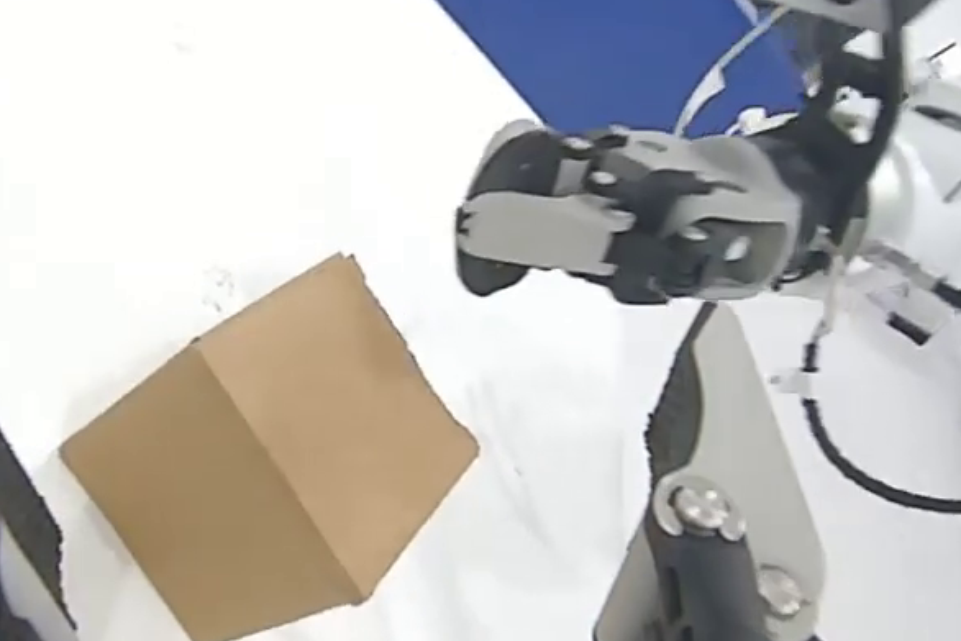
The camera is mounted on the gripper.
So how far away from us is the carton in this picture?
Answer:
roughly 8.1 inches
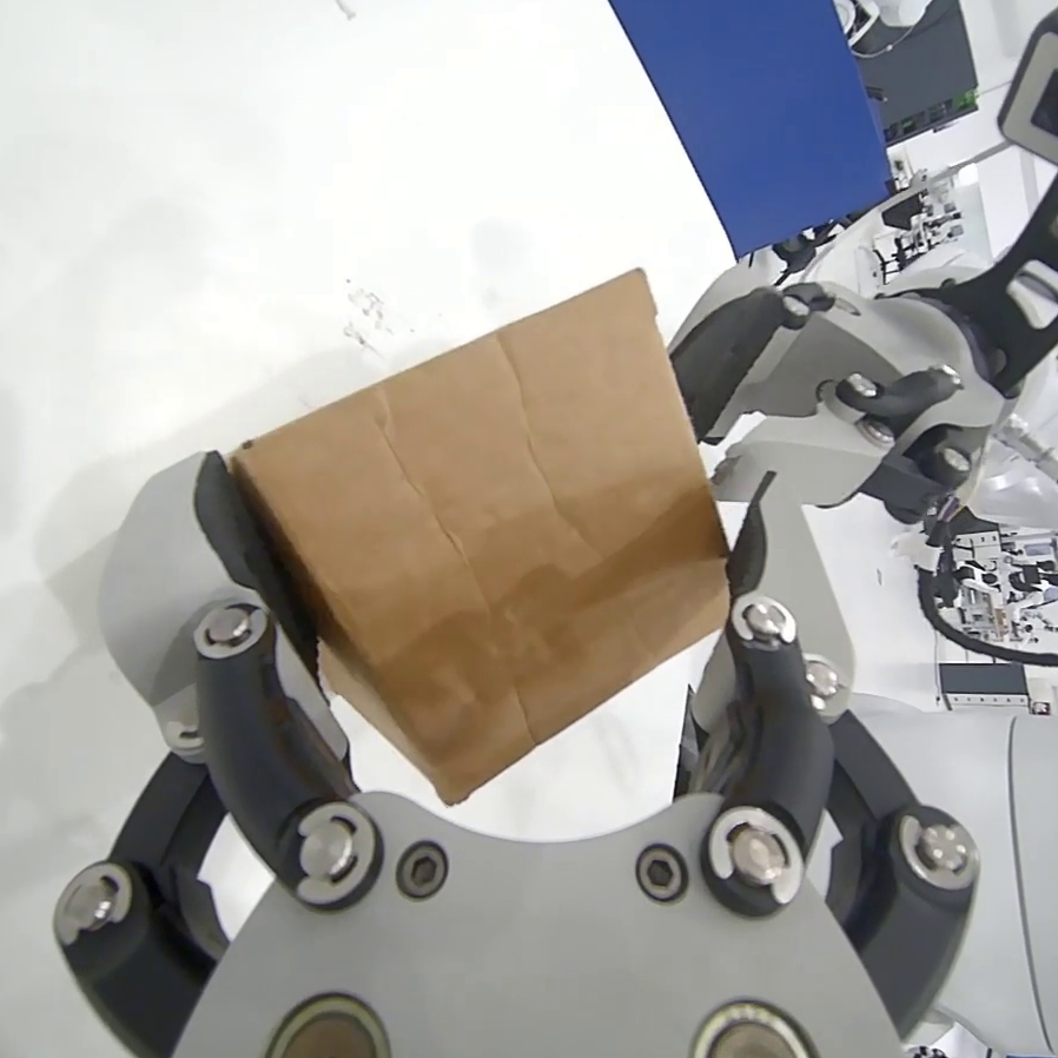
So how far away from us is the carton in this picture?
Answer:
roughly 4.1 inches
